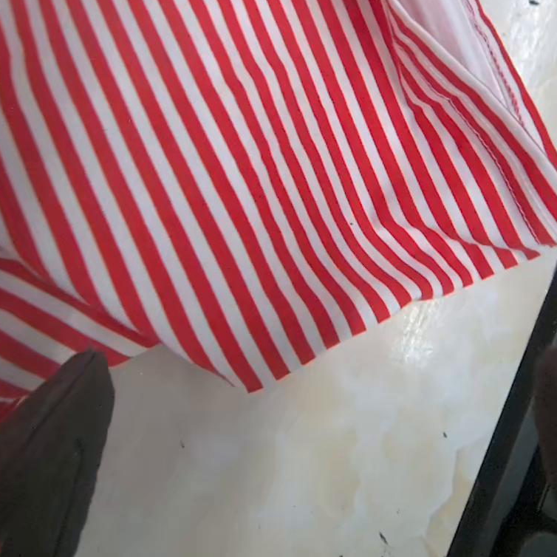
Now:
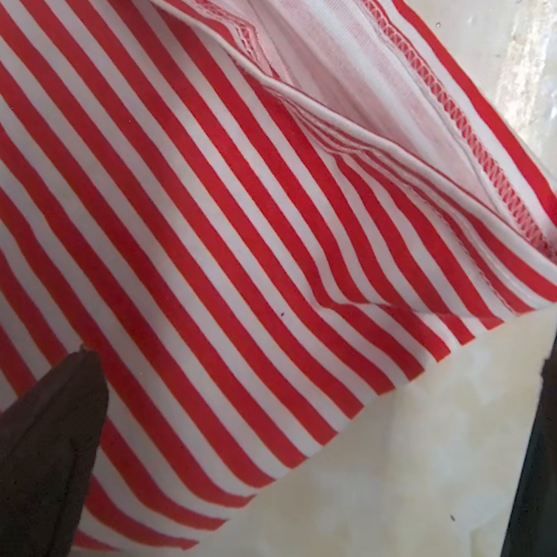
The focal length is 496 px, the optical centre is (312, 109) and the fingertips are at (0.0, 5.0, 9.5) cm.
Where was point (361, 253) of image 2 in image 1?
[423, 186]
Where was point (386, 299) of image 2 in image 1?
[434, 225]
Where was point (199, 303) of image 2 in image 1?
[297, 198]
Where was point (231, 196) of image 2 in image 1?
[327, 124]
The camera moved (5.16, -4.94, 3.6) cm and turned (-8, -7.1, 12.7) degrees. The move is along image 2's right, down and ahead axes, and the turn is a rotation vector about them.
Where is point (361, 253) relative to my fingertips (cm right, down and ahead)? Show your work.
Same point in image 1: (423, 186)
Lens distortion: small
With the camera's turn undone = (423, 186) rotated by (8, 7.1, -12.7) degrees = (495, 84)
Shift in y = 84 - 253 = -169 px
Pixels from centre = 84 - 109 = -25 px
Depth = (focal length * move down - pixels from centre * move ahead) / shift = (496 * (-4.94) - (-25) * 3.6) / (-169) = (-2450.24 - (-90)) / (-169) = -2360.24 / (-169) = 14.0 cm
Right of the camera ~ 1.4 cm
Down from the camera ~ 3.8 cm
Offset = (right, down, depth) - fingertips = (1.4, 3.8, 14.0) - (0.0, 5.0, 9.5) = (1.4, -1.2, 4.5) cm
Would the fingertips close on that exact spot? no
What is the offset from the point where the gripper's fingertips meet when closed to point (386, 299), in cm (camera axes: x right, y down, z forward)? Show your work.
Same point in image 1: (434, 225)
Lens distortion: small
With the camera's turn undone = (434, 225) rotated by (8, 7.1, -12.7) degrees = (514, 121)
Shift in y = 121 - 299 = -178 px
Pixels from centre = 121 - 109 = 12 px
Depth = (focal length * move down - pixels from centre * move ahead) / shift = (496 * (-4.94) - 12 * 3.6) / (-178) = (-2450.24 - 43.2) / (-178) = -2493.44 / (-178) = 14.0 cm
Right of the camera ~ 2.1 cm
Down from the camera ~ 5.0 cm
Offset = (right, down, depth) - fingertips = (2.1, 5.0, 14.0) - (0.0, 5.0, 9.5) = (2.1, 0.0, 4.5) cm
Would the fingertips close on that exact spot? no
